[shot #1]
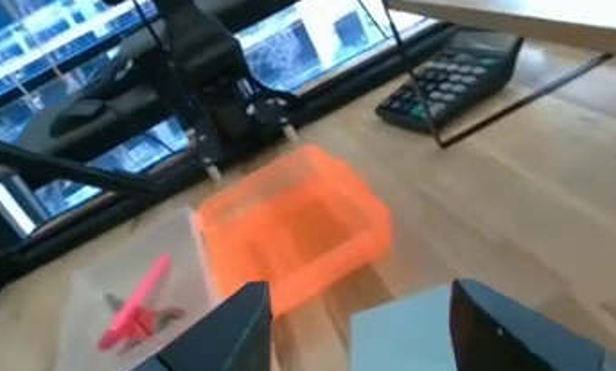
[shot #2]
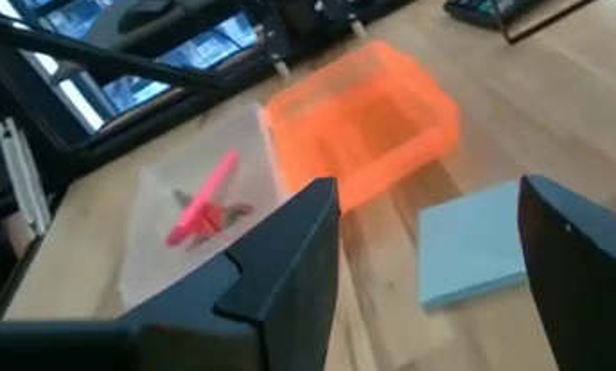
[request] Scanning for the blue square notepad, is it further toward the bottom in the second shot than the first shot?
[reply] No
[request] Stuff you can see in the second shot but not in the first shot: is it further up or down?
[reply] Down
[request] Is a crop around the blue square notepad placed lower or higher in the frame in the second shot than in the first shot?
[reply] Higher
